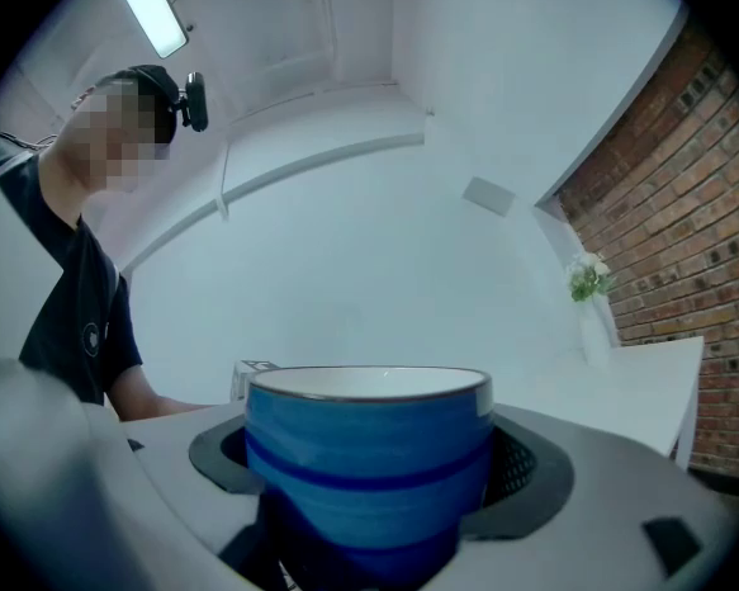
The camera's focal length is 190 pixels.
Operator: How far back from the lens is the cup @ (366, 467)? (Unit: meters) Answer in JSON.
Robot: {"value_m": 0.047}
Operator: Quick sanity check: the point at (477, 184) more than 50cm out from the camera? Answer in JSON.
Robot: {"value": true}
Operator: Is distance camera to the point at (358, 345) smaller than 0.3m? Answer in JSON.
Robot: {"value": false}
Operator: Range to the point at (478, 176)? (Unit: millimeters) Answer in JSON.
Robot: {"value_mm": 679}
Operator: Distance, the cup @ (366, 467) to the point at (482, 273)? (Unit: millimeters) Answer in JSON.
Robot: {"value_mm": 819}
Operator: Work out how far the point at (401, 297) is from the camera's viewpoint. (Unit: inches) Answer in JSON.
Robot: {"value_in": 27.6}
